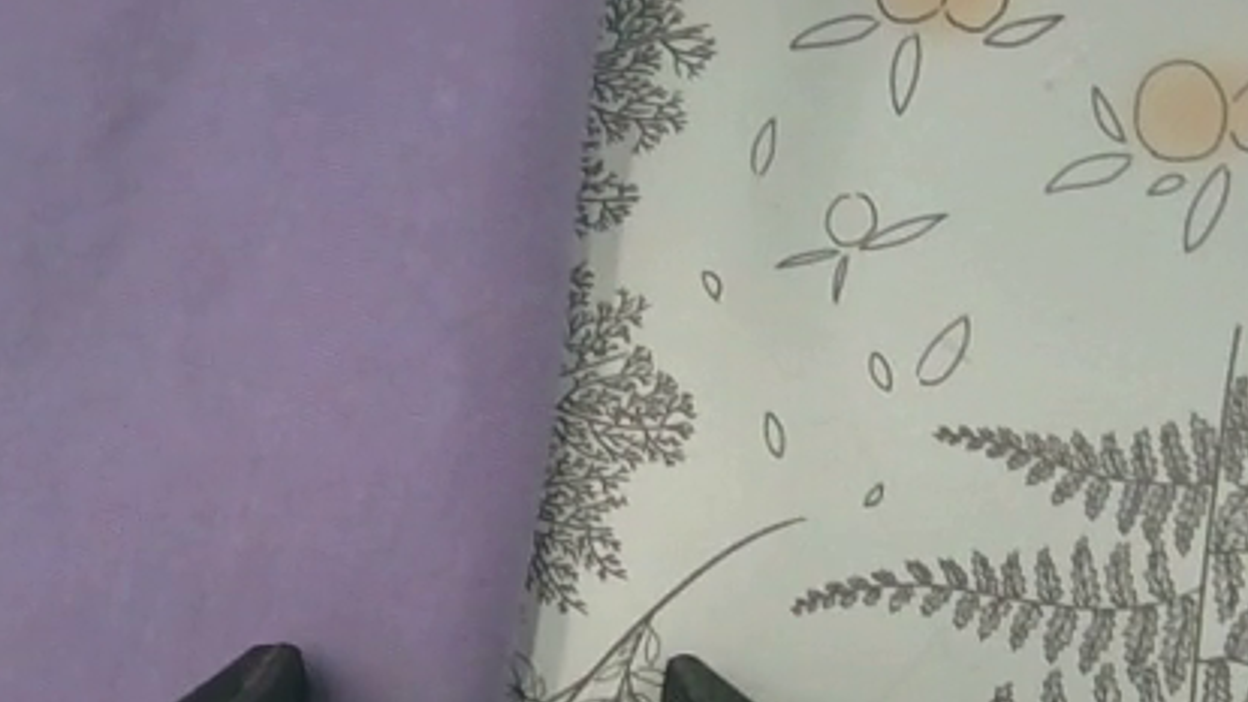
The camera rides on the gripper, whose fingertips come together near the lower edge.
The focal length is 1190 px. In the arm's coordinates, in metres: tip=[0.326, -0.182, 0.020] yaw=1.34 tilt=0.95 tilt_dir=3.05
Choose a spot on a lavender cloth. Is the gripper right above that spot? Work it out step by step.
Lavender cloth: pixel (58, 182)
Going straight down, the gripper lands at: (483, 672)
Offset right in the picture ≈ -0.064 m
Offset up in the picture ≈ 0.069 m
Picture right, in the arm's axes = (cos(yaw), sin(yaw)) = (cos(1.34), sin(1.34)) = (0.229, 0.973)
Picture up, in the arm's axes = (-sin(yaw), cos(yaw)) = (-0.973, 0.229)
Move = offset right · picture right + offset up · picture up = -0.064 · (0.229, 0.973) + 0.069 · (-0.973, 0.229) = (-0.082, -0.046) m
Goal = tip + move = (0.326, -0.182) + (-0.082, -0.046) = (0.244, -0.228) m
Distance to move = √((-0.082)² + (-0.046)²) = 0.094 m
Lined up (within 0.02 m)? 0.094 ≥ 0.02, so no
